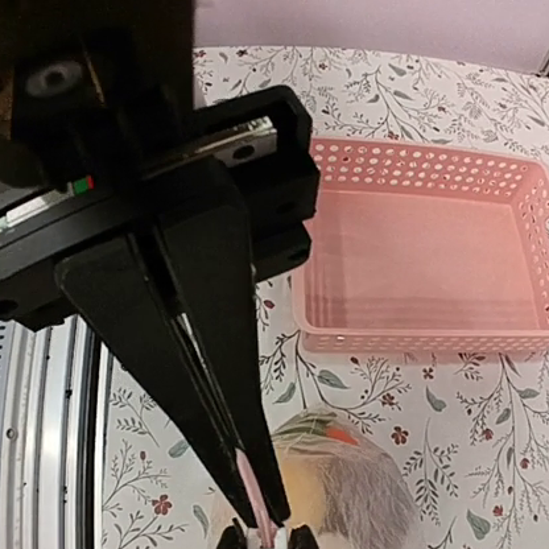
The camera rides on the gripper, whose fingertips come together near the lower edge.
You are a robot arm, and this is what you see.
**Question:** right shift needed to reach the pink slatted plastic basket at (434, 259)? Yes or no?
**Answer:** Yes

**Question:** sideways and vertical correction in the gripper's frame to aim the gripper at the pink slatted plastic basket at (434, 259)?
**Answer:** 7.4 in right, 2.2 in down

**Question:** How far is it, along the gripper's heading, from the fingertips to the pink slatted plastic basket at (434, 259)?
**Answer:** 15.0 in

